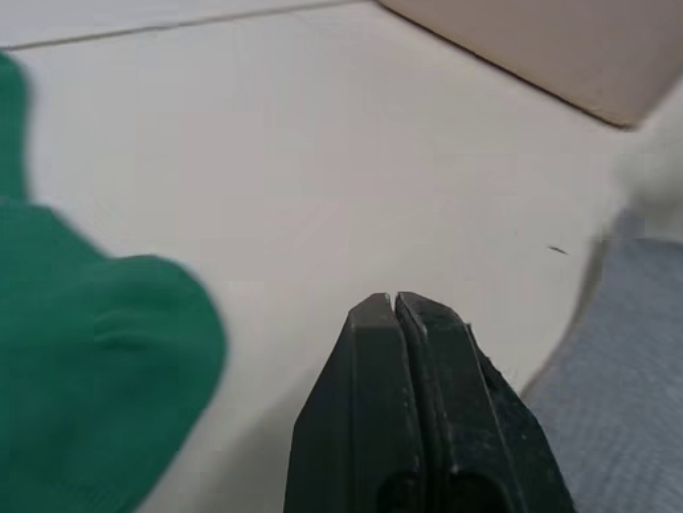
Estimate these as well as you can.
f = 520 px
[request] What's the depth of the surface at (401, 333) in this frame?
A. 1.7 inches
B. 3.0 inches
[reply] B.
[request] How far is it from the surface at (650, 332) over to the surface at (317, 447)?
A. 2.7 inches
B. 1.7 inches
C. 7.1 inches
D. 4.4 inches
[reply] C.
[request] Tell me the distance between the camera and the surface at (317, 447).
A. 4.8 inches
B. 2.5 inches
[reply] B.
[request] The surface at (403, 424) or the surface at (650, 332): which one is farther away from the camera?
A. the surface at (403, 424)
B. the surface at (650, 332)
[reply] B.
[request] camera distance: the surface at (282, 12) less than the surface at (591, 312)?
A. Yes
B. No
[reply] B.
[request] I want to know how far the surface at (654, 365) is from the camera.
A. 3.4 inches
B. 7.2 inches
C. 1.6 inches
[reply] B.
